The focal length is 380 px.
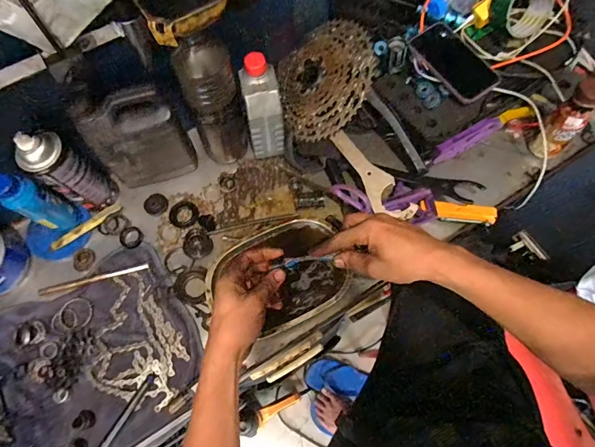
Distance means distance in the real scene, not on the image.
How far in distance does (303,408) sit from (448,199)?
3.150 feet

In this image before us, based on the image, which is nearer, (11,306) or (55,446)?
(55,446)

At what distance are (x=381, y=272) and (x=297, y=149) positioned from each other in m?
0.296

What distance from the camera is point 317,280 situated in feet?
1.912

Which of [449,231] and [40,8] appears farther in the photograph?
[449,231]

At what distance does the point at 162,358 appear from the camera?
555 mm

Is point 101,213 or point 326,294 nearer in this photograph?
point 326,294

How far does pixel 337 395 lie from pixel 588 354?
39.78 inches

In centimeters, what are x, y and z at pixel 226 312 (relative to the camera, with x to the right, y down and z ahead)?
(-8.2, 10.4, 44.8)

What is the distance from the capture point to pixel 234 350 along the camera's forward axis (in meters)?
0.436

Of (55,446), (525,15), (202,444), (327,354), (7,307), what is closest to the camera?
(202,444)

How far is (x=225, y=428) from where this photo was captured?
1.295 ft

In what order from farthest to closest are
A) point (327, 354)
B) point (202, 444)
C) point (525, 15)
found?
point (327, 354) > point (525, 15) > point (202, 444)

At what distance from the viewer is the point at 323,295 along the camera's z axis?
0.579 metres

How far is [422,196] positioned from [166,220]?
0.421 meters

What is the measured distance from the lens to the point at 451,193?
1.971 feet

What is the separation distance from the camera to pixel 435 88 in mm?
639

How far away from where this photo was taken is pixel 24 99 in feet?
1.536

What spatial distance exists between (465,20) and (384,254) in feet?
1.665

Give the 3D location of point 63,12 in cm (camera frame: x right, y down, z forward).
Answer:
(-24.8, -22.3, 40.6)

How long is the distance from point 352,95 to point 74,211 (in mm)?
482

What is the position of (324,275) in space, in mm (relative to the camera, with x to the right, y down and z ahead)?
(42, 79, 583)

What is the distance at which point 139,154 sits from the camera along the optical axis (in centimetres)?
58.4
